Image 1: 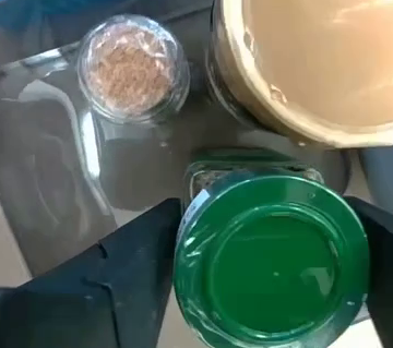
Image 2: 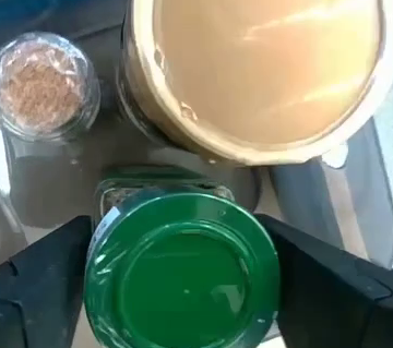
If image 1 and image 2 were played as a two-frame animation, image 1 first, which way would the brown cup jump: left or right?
Left
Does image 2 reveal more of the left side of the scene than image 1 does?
No
